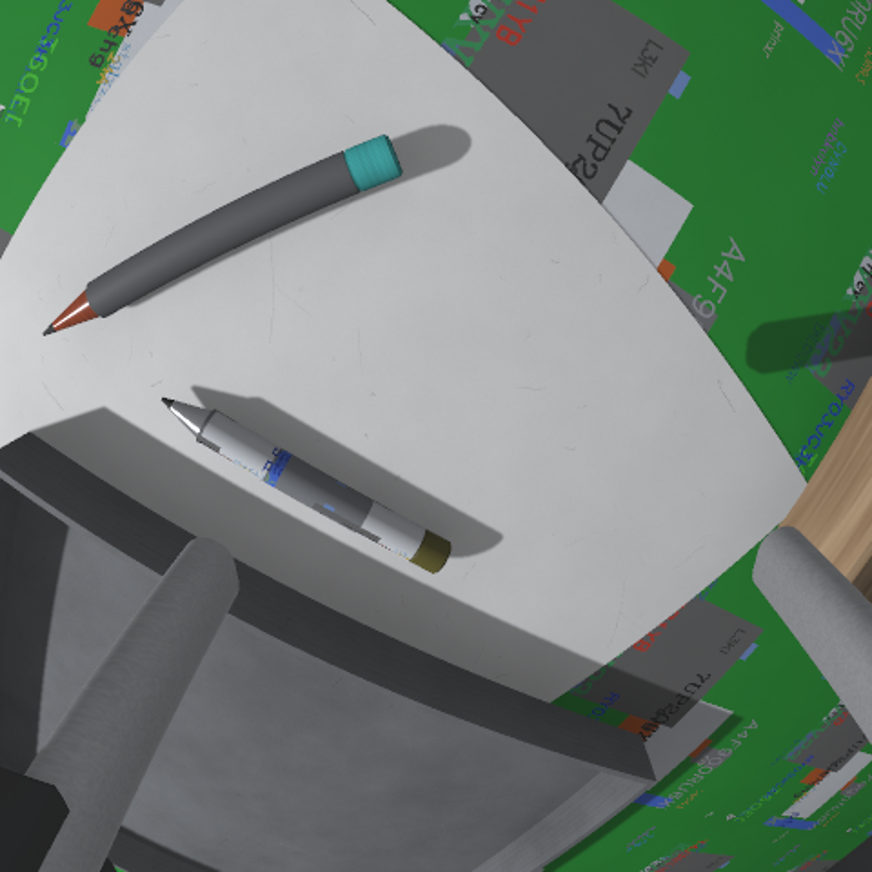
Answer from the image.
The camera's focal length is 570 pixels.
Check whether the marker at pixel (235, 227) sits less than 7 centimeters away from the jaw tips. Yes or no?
no

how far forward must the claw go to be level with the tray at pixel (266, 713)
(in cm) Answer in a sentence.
Along where the gripper points, the separation between its tips and the tray at pixel (266, 713) is 7.9 centimeters.

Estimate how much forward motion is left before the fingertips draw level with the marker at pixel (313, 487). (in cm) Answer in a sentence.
Looking down the gripper's axis, the fingertips are behind the marker at pixel (313, 487) by 7.1 centimeters.

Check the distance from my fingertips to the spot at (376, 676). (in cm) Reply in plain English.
Straight-line range from the fingertips to the spot at (376, 676): 10.7 centimeters.

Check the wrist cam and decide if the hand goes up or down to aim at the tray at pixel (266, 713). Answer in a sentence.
Pointing the TCP at the tray at pixel (266, 713) means moving it in the image down.

